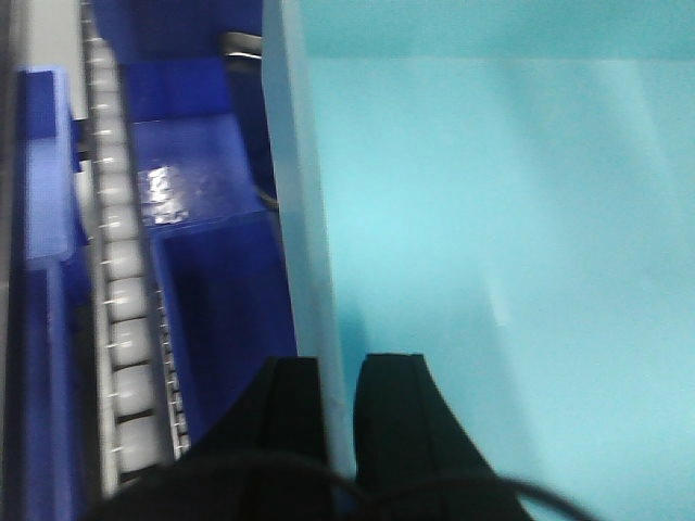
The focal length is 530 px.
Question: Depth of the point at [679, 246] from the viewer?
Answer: 23.9 cm

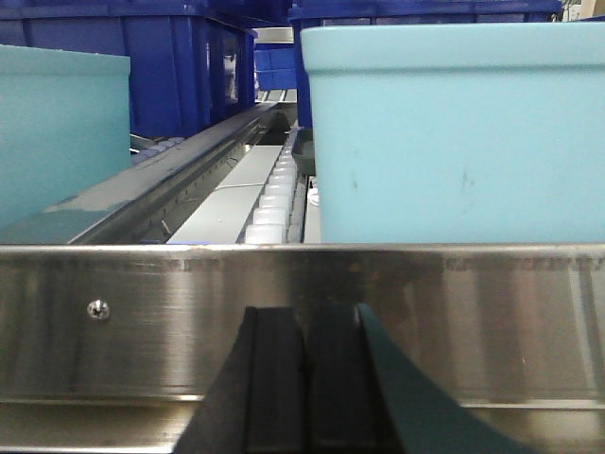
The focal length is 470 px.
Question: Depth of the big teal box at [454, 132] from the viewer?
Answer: 21.9 cm

